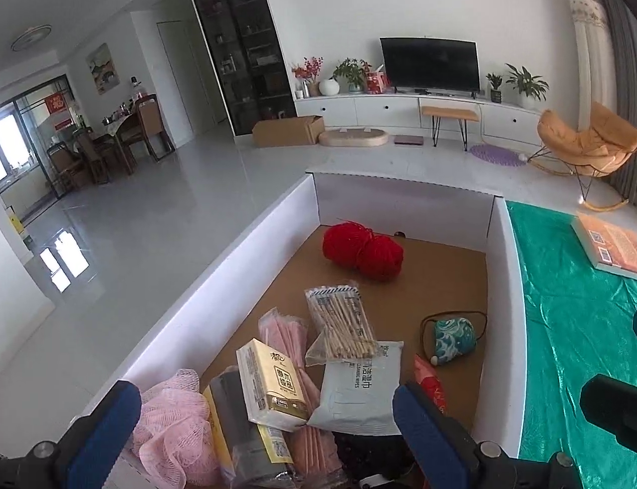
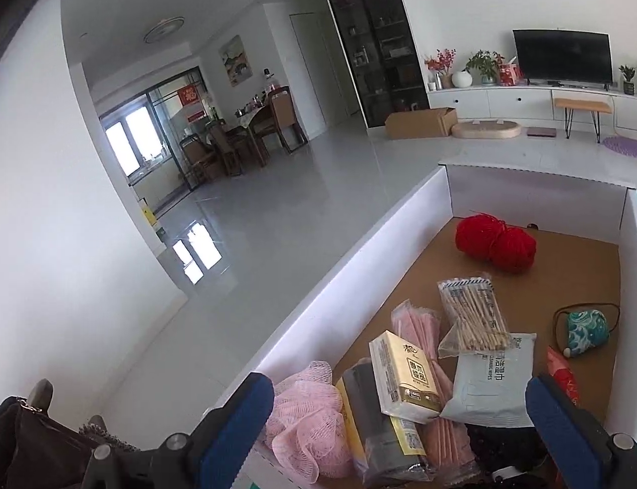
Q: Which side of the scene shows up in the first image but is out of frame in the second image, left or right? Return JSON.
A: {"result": "right"}
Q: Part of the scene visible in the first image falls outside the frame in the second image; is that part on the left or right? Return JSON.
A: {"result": "right"}
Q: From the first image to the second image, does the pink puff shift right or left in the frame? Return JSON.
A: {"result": "right"}
